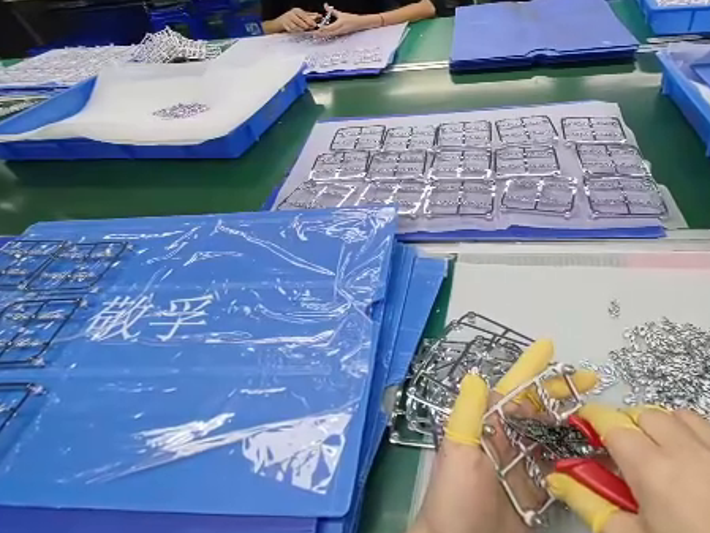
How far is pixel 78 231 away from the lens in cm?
70.5

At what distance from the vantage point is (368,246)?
541 millimetres

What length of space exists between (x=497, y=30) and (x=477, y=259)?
823mm

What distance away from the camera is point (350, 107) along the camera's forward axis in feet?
11.71

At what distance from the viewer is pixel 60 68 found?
1.42 metres

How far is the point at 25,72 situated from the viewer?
1.50m

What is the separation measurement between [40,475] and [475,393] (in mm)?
339

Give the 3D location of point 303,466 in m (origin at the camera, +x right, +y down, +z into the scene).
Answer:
(-0.031, 0.172, 0.406)

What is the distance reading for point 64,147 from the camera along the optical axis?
3.111 ft

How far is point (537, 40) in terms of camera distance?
87.5 cm

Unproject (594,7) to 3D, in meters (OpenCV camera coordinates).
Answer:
(0.556, -0.782, 0.932)

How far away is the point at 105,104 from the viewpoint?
3.431 feet

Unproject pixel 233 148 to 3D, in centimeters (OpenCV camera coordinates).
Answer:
(-20.6, -26.2, 82.1)

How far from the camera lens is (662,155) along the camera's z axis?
642mm
